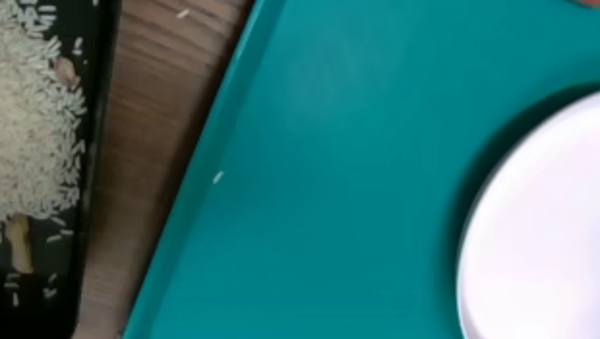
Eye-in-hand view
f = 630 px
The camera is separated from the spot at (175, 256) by 30.2 cm.
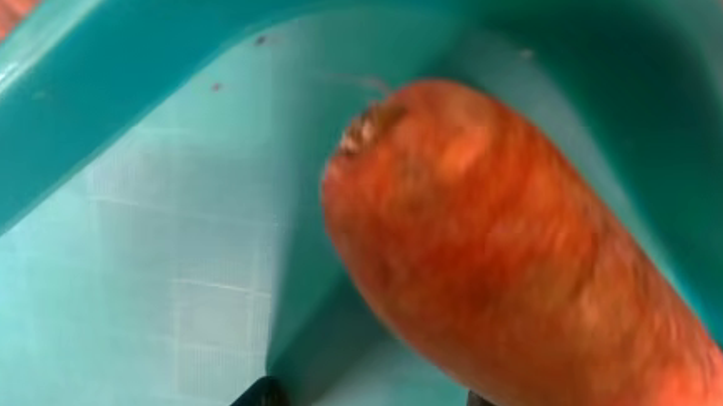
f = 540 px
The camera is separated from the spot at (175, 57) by 7.2 cm.
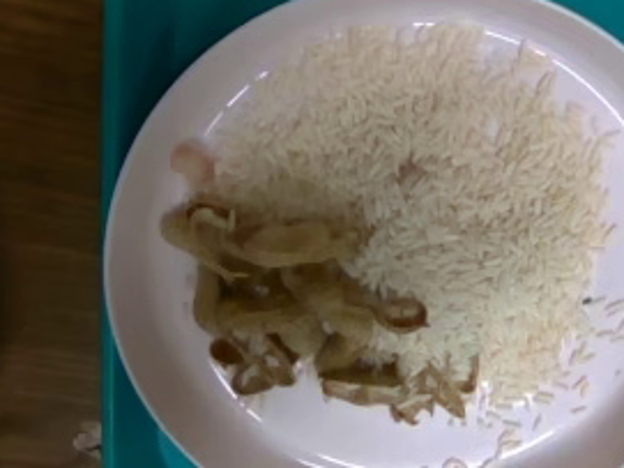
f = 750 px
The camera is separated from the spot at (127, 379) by 25.5 cm.
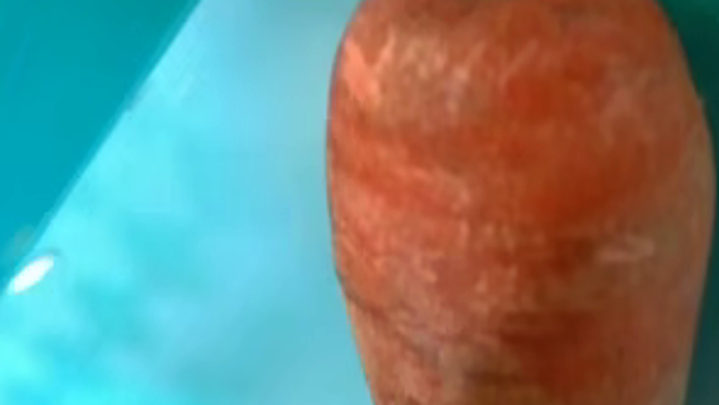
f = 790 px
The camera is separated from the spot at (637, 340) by 6.0 cm.
